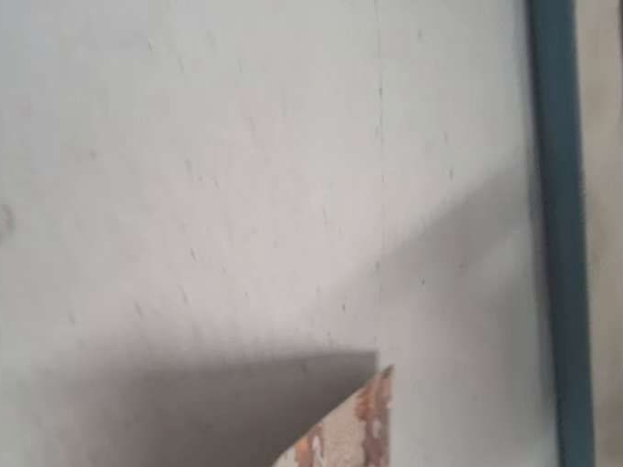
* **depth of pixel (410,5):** 16.1 centimetres.
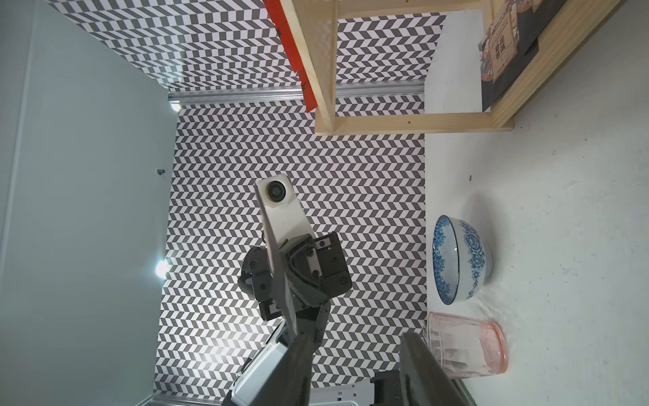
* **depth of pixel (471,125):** 25.6 centimetres.
